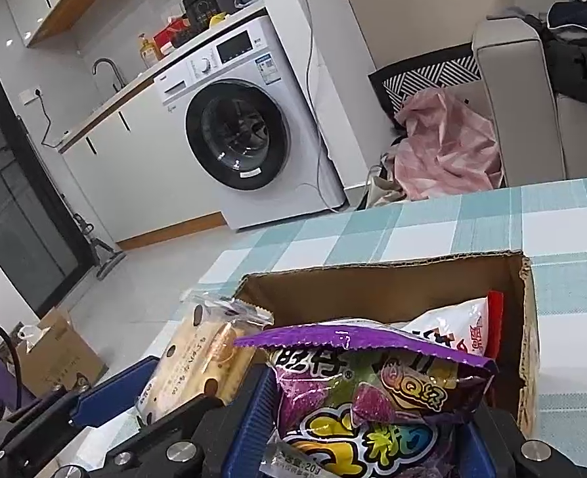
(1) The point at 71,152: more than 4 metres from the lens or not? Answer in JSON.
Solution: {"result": false}
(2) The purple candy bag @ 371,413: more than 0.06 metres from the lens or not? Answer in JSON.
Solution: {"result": true}
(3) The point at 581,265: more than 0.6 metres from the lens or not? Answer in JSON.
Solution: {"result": false}
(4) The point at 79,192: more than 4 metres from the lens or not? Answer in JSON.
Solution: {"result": false}
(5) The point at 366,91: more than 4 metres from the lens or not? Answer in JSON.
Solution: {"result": false}
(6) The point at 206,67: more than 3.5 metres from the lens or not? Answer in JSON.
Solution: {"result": false}
